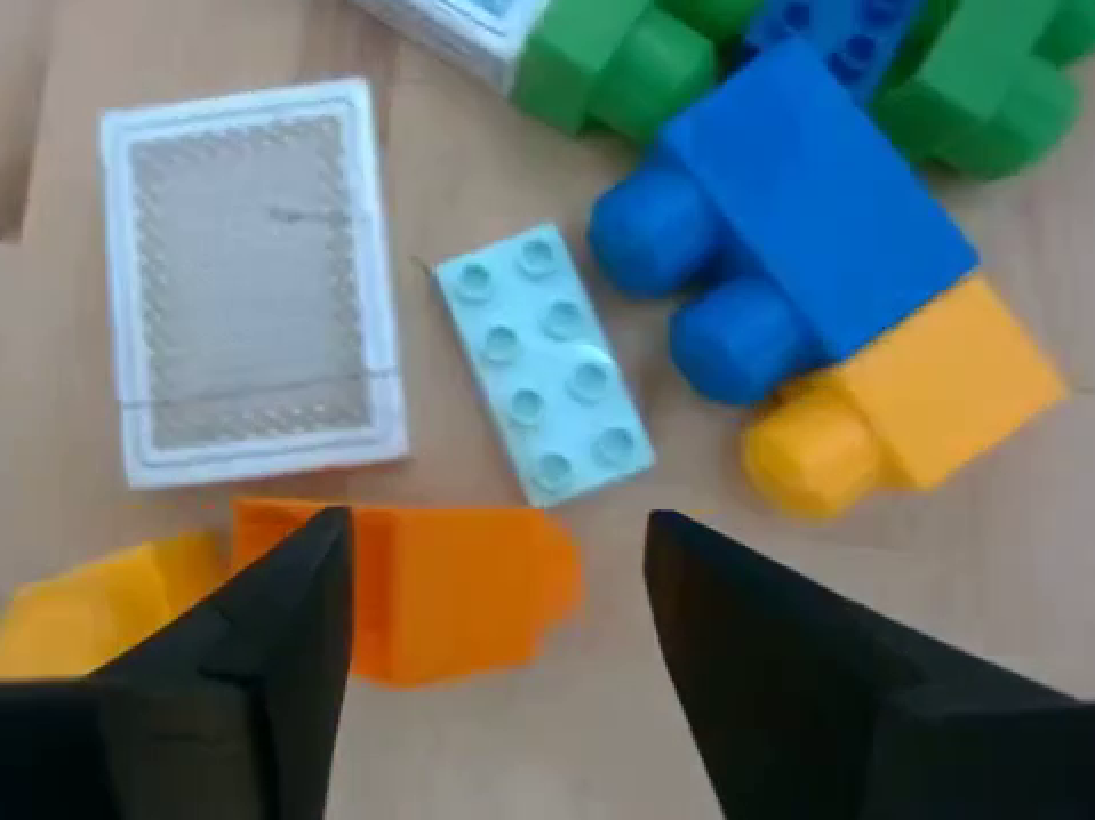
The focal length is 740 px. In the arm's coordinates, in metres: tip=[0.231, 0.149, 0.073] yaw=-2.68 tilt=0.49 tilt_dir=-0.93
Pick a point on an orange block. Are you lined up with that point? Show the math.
Orange block: at (446, 590)
Spot straight below the gripper: (511, 534)
Gap right in the image ≈ -0.012 m
Gap up in the image ≈ -0.010 m
Image right, in the arm's axes = (cos(yaw), sin(yaw)) = (cos(-2.68), sin(-2.68)) = (-0.895, -0.445)
Image up, in the arm's axes = (-sin(yaw), cos(yaw)) = (0.445, -0.895)
Move = gap right * image right + gap up * image up = -0.012 * (-0.895, -0.445) + (-0.010) * (0.445, -0.895) = (0.006, 0.014) m
Goal = tip + move = (0.231, 0.149) + (0.006, 0.014) = (0.237, 0.163) m
Distance to move = sqrt(0.006^2 + 0.014^2) = 0.015 m
Lined up (within 0.02 m)? 0.015 < 0.02, so yes
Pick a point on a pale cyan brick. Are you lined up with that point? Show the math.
Pale cyan brick: at (542, 366)
Spot straight below the gripper: (511, 534)
Gap right in the image ≈ 0.008 m
Gap up in the image ≈ 0.038 m
Image right, in the arm's axes = (cos(yaw), sin(yaw)) = (cos(-2.68), sin(-2.68)) = (-0.895, -0.445)
Image up, in the arm's axes = (-sin(yaw), cos(yaw)) = (0.445, -0.895)
Move = gap right * image right + gap up * image up = 0.008 * (-0.895, -0.445) + 0.038 * (0.445, -0.895) = (0.010, -0.038) m
Goal = tip + move = (0.231, 0.149) + (0.010, -0.038) = (0.241, 0.111) m
Distance to move = sqrt(0.010^2 + (-0.038)^2) = 0.039 m
Lined up (within 0.02 m)? 0.039 >= 0.02, so no
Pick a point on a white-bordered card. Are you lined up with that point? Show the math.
White-bordered card: at (254, 282)
Spot straight below the gripper: (511, 534)
Gap right in the image ≈ -0.057 m
Gap up in the image ≈ 0.055 m
Image right, in the arm's axes = (cos(yaw), sin(yaw)) = (cos(-2.68), sin(-2.68)) = (-0.895, -0.445)
Image up, in the arm's axes = (-sin(yaw), cos(yaw)) = (0.445, -0.895)
Move = gap right * image right + gap up * image up = -0.057 * (-0.895, -0.445) + 0.055 * (0.445, -0.895) = (0.075, -0.024) m
Goal = tip + move = (0.231, 0.149) + (0.075, -0.024) = (0.306, 0.125) m
Distance to move = sqrt(0.075^2 + (-0.024)^2) = 0.079 m
Lined up (within 0.02 m)? 0.079 >= 0.02, so no
